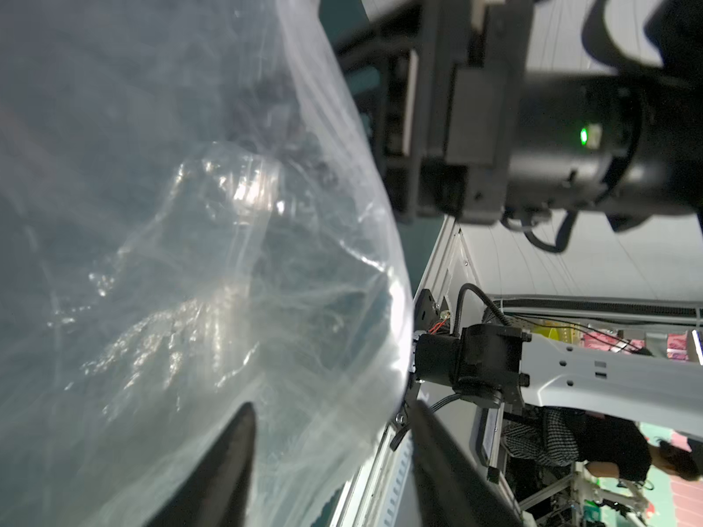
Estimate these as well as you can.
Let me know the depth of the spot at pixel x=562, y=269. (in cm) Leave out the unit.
64.3

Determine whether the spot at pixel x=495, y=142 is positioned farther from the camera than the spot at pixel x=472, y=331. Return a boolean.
False

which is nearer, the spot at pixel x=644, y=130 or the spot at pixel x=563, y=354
spot at pixel x=644, y=130

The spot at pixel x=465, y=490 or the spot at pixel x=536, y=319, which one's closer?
spot at pixel x=465, y=490

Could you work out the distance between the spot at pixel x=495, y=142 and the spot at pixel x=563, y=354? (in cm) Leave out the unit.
33.4

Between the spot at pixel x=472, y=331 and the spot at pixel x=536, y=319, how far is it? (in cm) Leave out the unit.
43.6

